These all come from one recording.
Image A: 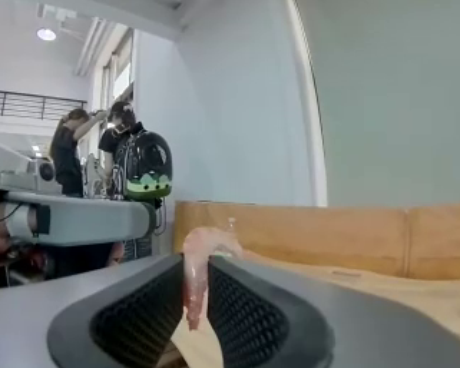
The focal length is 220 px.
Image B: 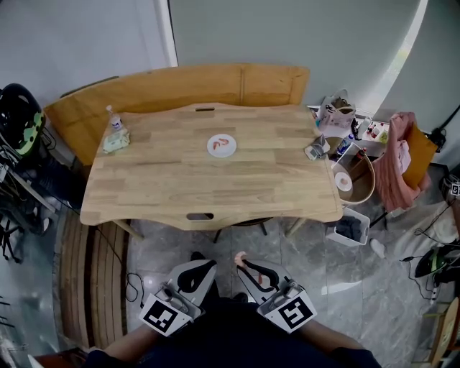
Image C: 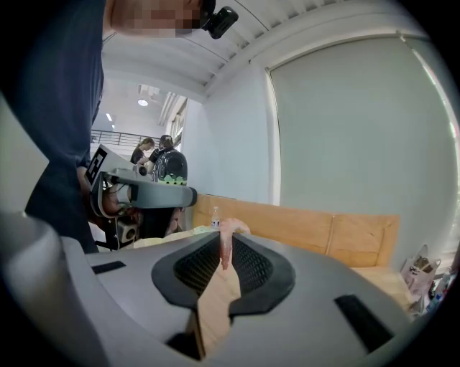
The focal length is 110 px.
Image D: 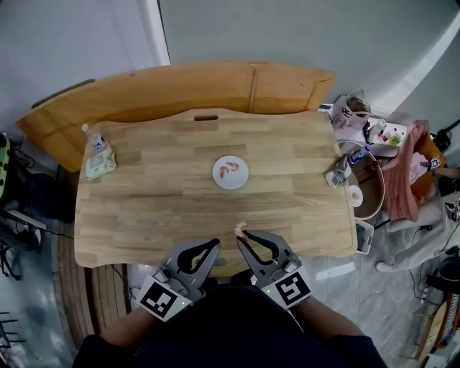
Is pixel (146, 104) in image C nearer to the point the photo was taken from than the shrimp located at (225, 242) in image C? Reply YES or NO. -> NO
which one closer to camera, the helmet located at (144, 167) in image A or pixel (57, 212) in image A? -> pixel (57, 212) in image A
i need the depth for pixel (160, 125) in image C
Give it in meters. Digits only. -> 5.93
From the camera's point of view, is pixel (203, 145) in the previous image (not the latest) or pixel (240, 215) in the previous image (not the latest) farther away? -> pixel (203, 145) in the previous image (not the latest)
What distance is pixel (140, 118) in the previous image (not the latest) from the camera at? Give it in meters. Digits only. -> 5.05
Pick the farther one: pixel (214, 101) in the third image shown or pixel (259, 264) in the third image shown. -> pixel (214, 101) in the third image shown
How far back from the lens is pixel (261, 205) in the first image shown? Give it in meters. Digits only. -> 1.30
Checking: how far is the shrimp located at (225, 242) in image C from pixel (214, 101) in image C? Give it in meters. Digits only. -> 1.99
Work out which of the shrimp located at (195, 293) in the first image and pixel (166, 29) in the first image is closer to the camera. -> shrimp located at (195, 293) in the first image
